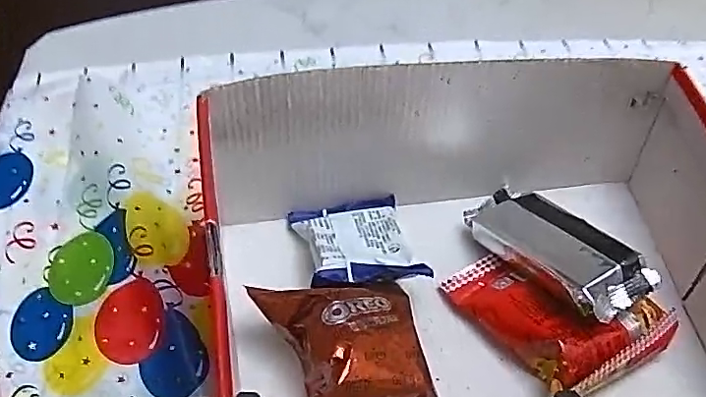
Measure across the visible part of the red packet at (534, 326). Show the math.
Physical size ≈ 11.4 cm
Edge pixels: (452, 305), (649, 357)
Size in the image = √((649 - 452)² + (357 - 305)²) = 204 px
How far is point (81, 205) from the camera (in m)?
0.439
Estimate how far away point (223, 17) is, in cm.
57.2
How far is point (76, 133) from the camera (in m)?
0.470
